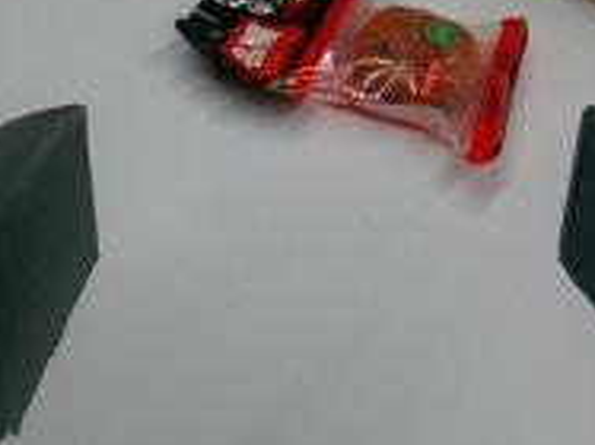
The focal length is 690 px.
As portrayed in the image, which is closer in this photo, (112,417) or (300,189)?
(112,417)

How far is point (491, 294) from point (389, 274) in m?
0.04

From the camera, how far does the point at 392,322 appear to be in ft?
0.82

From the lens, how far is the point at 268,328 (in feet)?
0.80

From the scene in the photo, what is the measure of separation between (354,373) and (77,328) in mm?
94

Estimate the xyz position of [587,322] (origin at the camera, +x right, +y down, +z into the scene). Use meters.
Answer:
(0.108, 0.037, 0.261)

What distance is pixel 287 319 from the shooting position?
246mm

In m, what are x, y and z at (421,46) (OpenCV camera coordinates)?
(0.057, -0.081, 0.314)

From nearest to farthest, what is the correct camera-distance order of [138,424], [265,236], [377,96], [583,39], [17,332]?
[17,332] < [138,424] < [265,236] < [377,96] < [583,39]

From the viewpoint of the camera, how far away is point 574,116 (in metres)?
0.33

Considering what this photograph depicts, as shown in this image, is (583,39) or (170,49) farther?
(583,39)

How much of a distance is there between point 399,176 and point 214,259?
0.09 meters

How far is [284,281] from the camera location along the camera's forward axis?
25.6cm

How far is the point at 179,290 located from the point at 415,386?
8.8 centimetres

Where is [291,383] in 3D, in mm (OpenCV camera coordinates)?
(-2, 53, 232)

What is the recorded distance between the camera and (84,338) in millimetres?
232

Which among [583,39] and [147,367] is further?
[583,39]

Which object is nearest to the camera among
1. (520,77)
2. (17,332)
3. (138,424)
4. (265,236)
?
(17,332)

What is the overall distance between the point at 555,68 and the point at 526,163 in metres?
0.08

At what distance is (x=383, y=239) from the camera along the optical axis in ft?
0.90

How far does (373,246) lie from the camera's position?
0.886 ft

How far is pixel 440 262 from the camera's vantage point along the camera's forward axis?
269 millimetres

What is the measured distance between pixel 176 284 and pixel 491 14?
0.781 ft
